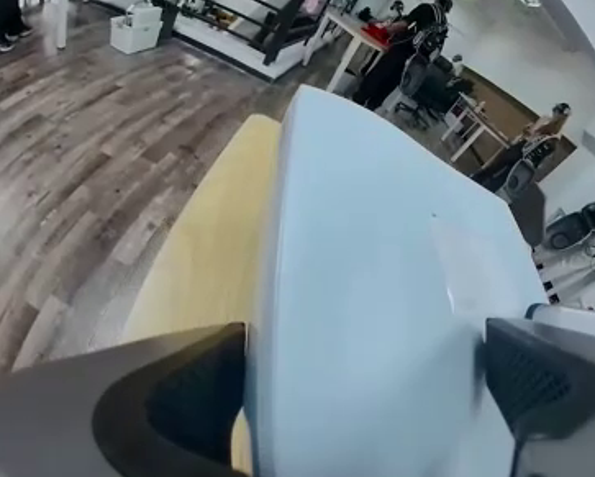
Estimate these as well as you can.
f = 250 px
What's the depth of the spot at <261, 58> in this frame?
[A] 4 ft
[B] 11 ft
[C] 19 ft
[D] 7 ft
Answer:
[D]
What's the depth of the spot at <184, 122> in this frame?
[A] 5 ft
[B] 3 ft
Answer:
[A]
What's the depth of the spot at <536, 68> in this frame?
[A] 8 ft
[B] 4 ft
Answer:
[A]
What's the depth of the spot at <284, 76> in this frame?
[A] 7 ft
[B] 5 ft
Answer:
[A]
